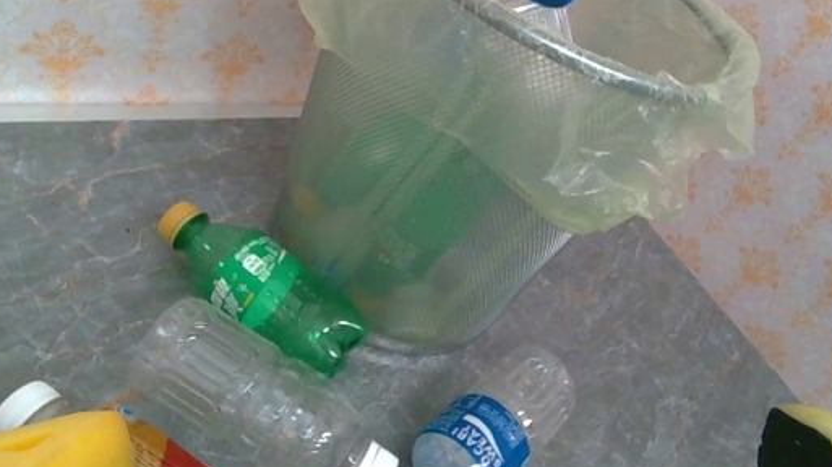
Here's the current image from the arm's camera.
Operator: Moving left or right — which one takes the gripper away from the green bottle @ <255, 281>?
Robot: right
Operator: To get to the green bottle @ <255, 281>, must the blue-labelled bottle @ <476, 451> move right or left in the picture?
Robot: left
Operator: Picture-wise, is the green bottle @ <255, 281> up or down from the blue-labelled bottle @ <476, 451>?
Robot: up
